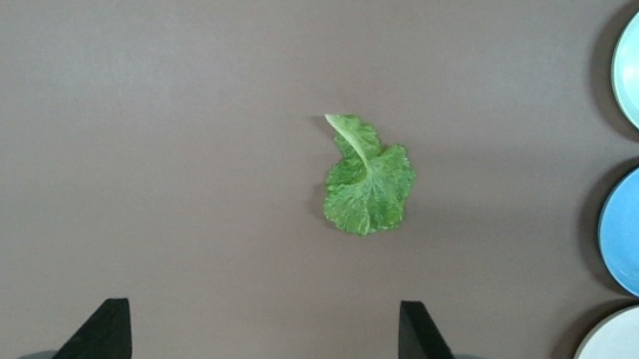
(1) hmm, the lettuce... left of my hand or right? Reply in plain English.
Solution: Confirmed: right.
(2) Forward distance along the gripper's axis, fingertips to the lettuce? Reply in plain English.
Solution: About 42.0 centimeters along the axis.
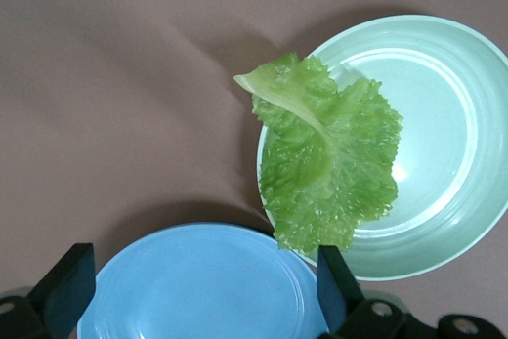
(3) hmm, the mint green plate at (457, 92)... left of my hand or right? Reply in plain English.
Solution: Confirmed: right.
(4) Forward distance along the gripper's axis, fingertips to the mint green plate at (457, 92)? Reply in plain English.
Solution: About 12.3 centimeters along the axis.
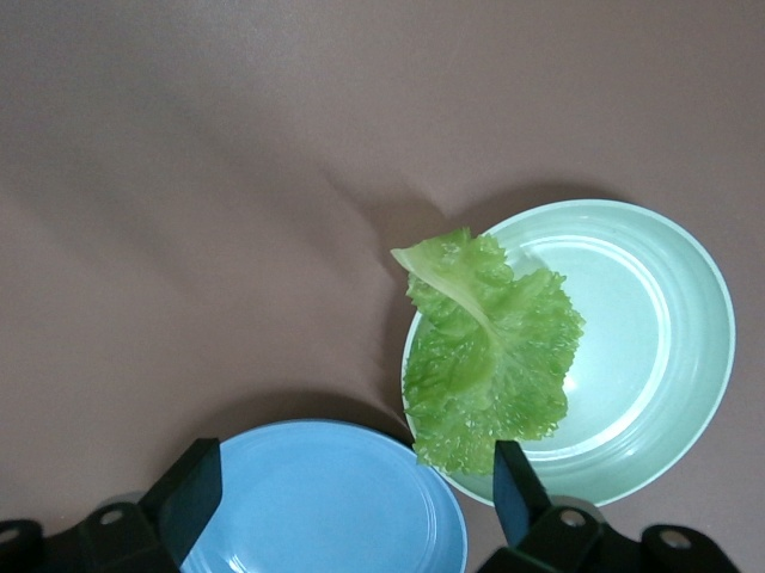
(5) hmm, the mint green plate at (647, 381)... left of my hand or right? Reply in plain English.
Solution: Confirmed: right.
(6) Forward distance along the gripper's axis, fingertips to the mint green plate at (647, 381)? Reply in plain English.
Solution: About 13.0 centimeters along the axis.
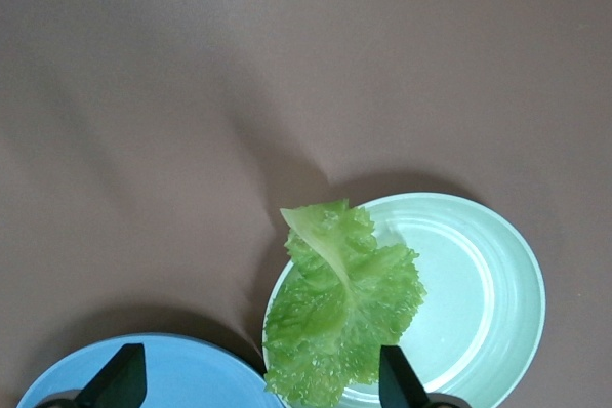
(7) hmm, the blue plate at (207, 407)... left of my hand or right? Reply in plain English.
Solution: Confirmed: left.
(8) Forward distance along the gripper's axis, fingertips to the mint green plate at (470, 343)? Reply in plain English.
Solution: About 13.4 centimeters along the axis.
